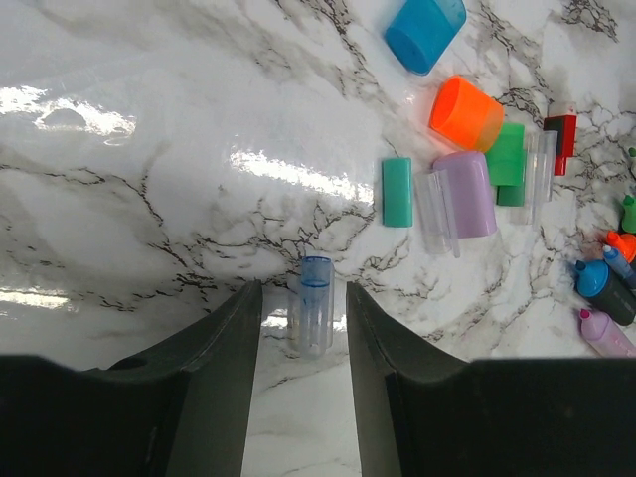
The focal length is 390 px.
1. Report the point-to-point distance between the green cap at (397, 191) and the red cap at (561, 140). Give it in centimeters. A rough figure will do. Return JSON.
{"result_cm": 12}
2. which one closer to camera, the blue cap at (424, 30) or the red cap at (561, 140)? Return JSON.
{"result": "blue cap"}
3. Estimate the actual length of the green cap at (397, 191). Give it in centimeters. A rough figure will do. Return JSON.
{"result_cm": 3}
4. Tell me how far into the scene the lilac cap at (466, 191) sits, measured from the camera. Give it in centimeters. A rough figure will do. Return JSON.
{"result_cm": 18}
